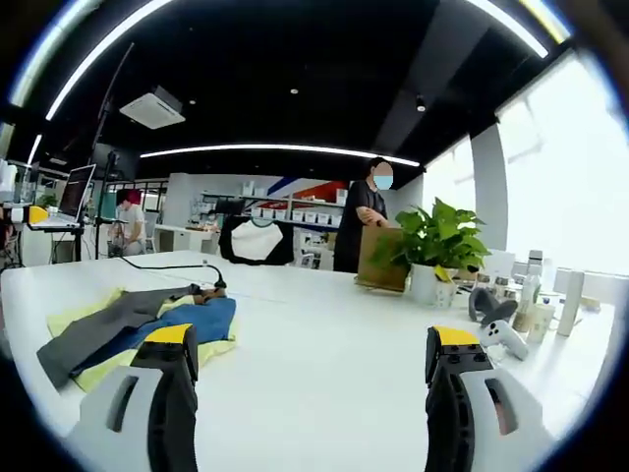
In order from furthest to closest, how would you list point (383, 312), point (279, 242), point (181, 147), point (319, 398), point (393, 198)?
point (393, 198), point (181, 147), point (279, 242), point (383, 312), point (319, 398)

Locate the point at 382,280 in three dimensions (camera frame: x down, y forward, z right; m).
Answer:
(0.186, 0.797, 0.285)

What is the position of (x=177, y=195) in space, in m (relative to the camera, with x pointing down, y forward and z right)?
(-1.230, 5.344, -4.180)

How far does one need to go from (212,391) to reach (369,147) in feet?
13.88

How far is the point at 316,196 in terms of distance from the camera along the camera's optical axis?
5.31 metres

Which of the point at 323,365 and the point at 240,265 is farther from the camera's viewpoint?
the point at 240,265

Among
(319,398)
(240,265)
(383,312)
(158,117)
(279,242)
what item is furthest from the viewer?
(158,117)

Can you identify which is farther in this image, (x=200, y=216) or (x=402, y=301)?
(x=200, y=216)

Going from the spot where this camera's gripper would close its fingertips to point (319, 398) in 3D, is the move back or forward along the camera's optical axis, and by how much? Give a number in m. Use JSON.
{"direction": "forward", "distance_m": 0.053}

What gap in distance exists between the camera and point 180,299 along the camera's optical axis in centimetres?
32.9

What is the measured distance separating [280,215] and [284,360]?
5069mm

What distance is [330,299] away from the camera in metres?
0.60

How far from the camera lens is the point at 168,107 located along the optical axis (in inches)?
79.00

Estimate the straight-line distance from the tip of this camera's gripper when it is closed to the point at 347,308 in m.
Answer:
0.43

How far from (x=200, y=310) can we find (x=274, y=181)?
5.41 meters

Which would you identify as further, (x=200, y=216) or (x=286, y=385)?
(x=200, y=216)

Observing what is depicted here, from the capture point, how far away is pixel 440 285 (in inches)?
21.04

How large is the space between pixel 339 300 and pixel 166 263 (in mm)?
689

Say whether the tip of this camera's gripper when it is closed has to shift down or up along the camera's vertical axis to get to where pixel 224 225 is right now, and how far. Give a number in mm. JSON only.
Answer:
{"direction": "up", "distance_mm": 114}

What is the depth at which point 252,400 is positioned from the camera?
16.1cm

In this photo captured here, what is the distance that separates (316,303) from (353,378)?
0.32 meters

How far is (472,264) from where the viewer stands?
0.53m

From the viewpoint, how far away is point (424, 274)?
0.59 m

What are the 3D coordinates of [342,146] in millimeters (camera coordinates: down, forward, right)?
(-1794, 3885, 599)

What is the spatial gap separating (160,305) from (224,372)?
0.19 metres

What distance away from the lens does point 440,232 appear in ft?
1.73

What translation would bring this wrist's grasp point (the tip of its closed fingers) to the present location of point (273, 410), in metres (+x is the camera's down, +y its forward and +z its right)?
(0.124, 0.024, -0.051)
